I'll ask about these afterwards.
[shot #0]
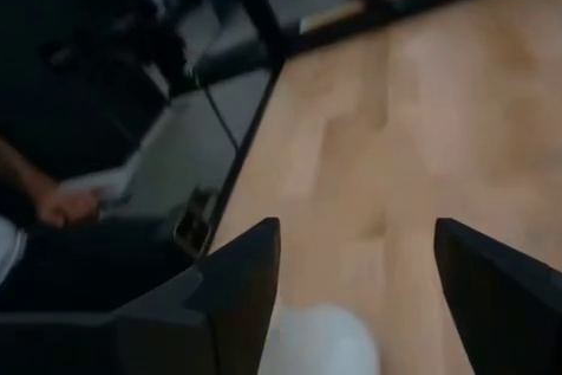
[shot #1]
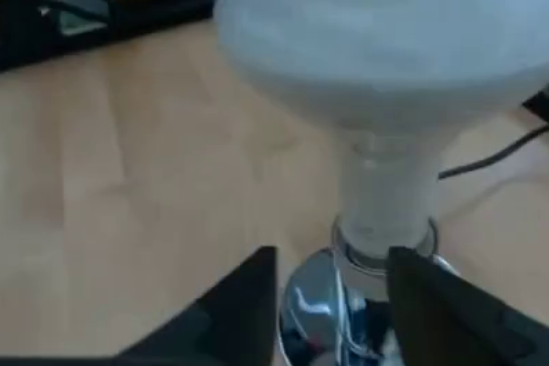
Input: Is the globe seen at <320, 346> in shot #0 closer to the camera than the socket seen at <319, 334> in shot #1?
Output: no
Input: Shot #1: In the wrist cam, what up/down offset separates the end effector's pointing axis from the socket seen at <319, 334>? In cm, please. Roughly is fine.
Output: down by 8
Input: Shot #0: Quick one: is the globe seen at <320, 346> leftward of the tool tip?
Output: yes
